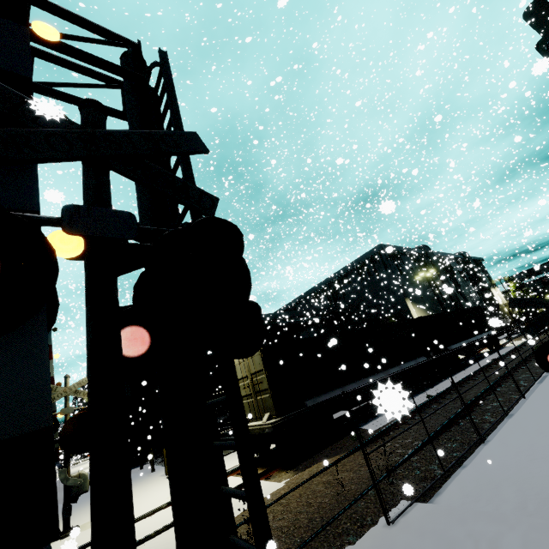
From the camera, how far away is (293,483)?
7.38m

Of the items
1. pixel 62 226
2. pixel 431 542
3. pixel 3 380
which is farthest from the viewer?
pixel 431 542

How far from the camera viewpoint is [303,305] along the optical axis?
49594 mm

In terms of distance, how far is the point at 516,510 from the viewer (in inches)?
167

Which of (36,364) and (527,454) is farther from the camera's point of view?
(527,454)

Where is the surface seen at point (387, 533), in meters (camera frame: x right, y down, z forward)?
(1.76, 4.04, 4.28)

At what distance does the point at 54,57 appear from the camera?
4777 millimetres

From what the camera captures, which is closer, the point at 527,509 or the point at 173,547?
the point at 527,509

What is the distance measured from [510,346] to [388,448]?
2407cm

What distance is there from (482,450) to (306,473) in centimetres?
452

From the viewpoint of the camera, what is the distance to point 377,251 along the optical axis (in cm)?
3700

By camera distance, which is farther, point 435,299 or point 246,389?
point 435,299

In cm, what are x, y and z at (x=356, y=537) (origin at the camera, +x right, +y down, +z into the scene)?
(132, 423, 442)

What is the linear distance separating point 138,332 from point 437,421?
10439mm

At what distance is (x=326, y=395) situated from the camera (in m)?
11.4

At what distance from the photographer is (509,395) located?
984 centimetres

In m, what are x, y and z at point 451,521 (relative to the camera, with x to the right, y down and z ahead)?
(2.66, 3.71, 4.12)

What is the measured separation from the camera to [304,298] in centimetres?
4819

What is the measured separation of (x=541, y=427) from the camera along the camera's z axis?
6.76 meters

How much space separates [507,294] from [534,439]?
7081 centimetres

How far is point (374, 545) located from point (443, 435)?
482 centimetres

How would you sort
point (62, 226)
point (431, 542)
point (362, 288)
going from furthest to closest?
point (362, 288)
point (431, 542)
point (62, 226)

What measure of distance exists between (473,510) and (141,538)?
774 centimetres
